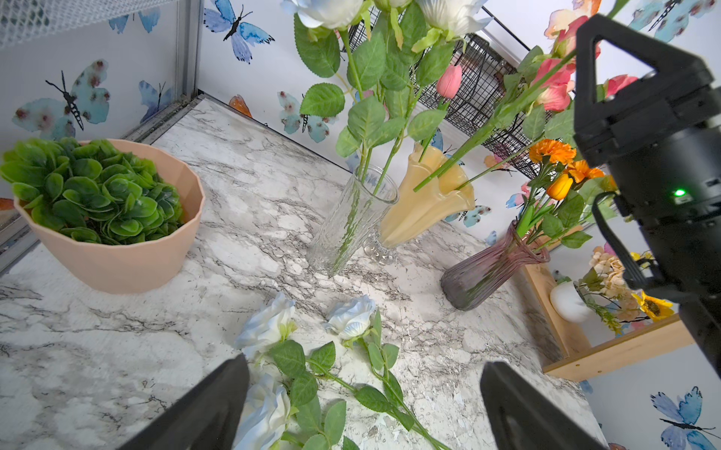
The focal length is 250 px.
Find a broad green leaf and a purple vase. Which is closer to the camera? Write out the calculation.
Broad green leaf: pixel (324, 100), depth ≈ 27.5 cm
Purple vase: pixel (471, 280), depth ≈ 53.9 cm
Depths: 27.5 < 53.9
Closer: broad green leaf
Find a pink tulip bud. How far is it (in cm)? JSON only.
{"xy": [449, 83], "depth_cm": 39.5}
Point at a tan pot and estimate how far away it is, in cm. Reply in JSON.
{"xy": [118, 269], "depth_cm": 25.2}
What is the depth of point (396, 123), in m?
0.292
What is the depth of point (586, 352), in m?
0.568
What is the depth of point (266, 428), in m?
0.249
